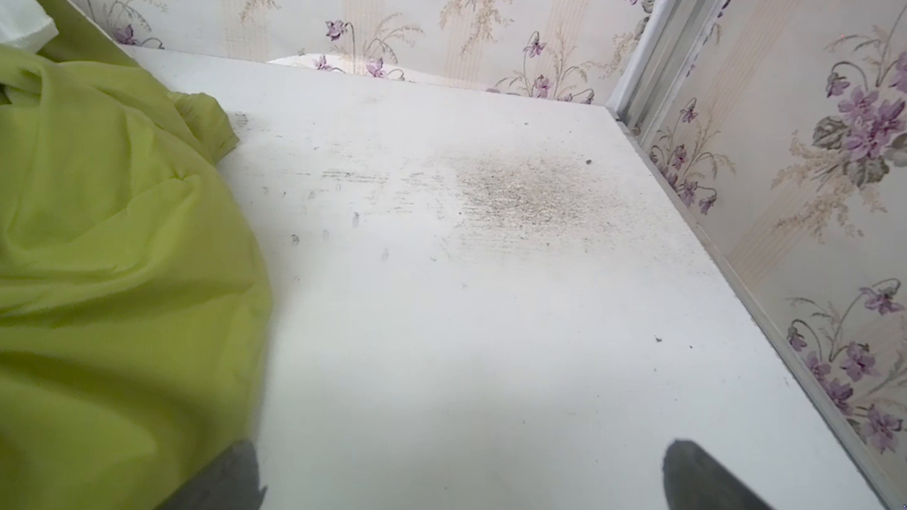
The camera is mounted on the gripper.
Operator: Sideways adjustment for the olive-green cloth at pixel x=63, y=301?
Robot: left 129 mm
Operator: Would a 96 mm advance of the TCP along its approach vector fall short of the olive-green cloth at pixel x=63, y=301? Write 1 for yes and 0 for no.
Robot: 0
